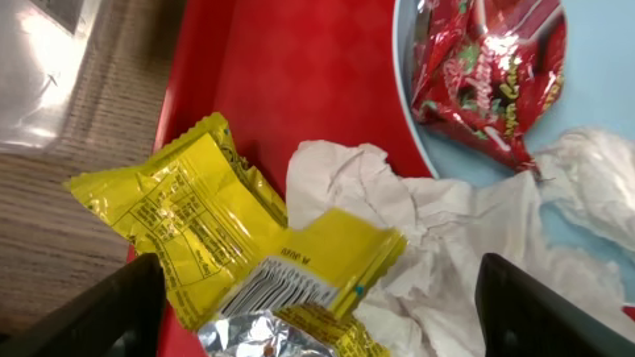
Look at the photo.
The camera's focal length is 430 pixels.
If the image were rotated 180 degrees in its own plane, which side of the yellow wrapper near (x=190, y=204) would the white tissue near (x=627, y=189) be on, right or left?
Left

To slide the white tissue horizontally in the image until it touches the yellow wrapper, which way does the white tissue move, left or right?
Left

